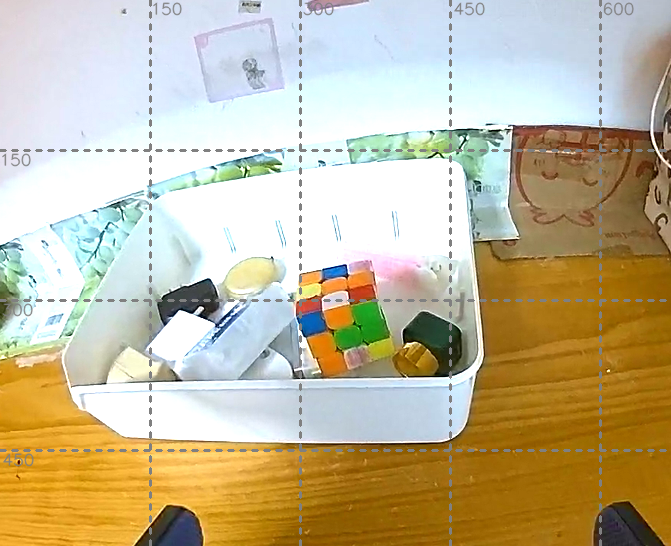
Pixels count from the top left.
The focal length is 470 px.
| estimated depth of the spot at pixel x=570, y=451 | 274 mm |
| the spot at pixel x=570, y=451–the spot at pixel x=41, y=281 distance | 645 mm |
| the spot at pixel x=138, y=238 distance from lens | 440 mm |
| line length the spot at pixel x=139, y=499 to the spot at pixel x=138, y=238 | 243 mm |
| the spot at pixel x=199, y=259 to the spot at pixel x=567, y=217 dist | 398 mm |
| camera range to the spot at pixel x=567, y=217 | 454 mm |
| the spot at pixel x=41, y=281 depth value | 562 mm |
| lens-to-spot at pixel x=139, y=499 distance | 316 mm |
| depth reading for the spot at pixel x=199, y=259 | 516 mm |
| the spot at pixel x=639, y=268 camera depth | 387 mm |
